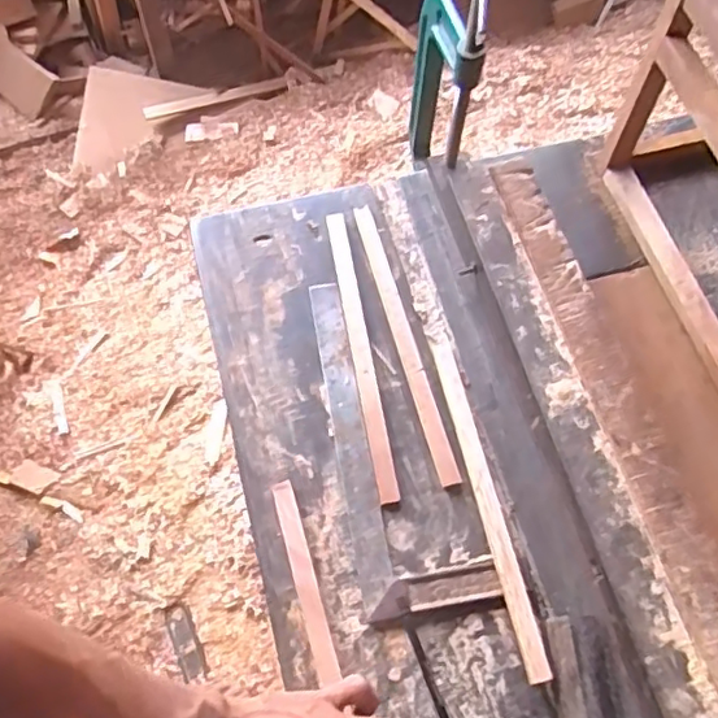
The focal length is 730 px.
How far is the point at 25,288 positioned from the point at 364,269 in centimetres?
115.3

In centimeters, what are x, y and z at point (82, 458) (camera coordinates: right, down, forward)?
(-50.9, 18.4, 134.2)

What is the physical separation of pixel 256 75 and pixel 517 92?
0.632 m

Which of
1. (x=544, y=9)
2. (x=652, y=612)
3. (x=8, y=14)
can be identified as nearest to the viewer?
(x=652, y=612)

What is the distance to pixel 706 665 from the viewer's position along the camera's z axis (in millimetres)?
508

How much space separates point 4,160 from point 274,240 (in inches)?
50.66

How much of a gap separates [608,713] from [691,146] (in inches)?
21.41

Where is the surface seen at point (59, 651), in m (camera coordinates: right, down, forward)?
(-0.149, 0.145, 0.361)

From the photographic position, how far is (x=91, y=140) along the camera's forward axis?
5.642 ft

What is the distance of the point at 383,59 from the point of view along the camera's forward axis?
5.811 feet

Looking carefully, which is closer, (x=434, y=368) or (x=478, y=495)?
(x=478, y=495)

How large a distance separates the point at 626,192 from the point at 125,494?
0.988m

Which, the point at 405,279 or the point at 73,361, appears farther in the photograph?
the point at 73,361

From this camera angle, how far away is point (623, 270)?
70.9 cm

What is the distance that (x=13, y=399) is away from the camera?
1.430 m

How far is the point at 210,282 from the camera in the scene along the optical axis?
27.45 inches

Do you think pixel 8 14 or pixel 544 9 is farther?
pixel 544 9

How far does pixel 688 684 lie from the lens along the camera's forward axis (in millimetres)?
506

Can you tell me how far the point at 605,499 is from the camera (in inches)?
22.12

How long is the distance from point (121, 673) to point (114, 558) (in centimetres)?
92.6

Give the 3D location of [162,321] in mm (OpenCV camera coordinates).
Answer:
(-401, -77, 1489)

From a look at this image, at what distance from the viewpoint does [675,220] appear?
723mm

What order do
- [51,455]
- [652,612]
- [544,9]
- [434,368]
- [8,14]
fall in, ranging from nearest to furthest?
1. [652,612]
2. [434,368]
3. [51,455]
4. [8,14]
5. [544,9]
